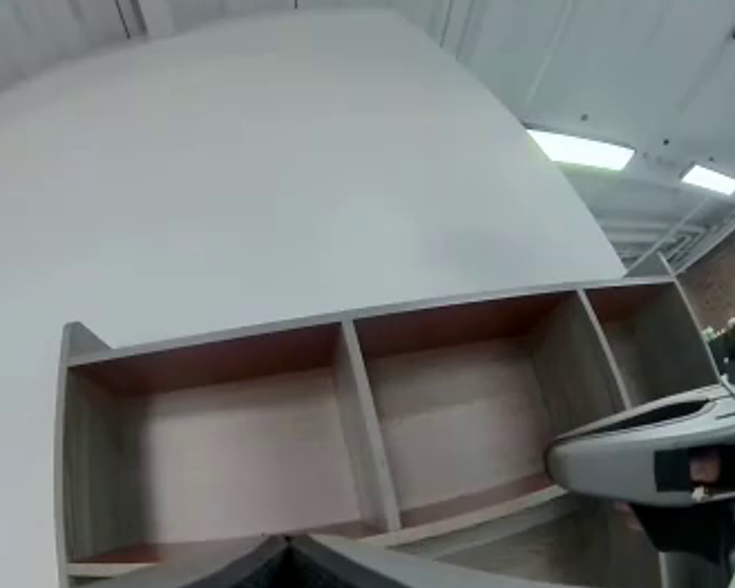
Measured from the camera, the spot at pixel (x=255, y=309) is 484 mm away.
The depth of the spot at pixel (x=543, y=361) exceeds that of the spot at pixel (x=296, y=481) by 140 mm.
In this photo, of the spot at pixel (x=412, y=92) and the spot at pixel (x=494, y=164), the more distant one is the spot at pixel (x=412, y=92).
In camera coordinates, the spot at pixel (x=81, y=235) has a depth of 513 mm.
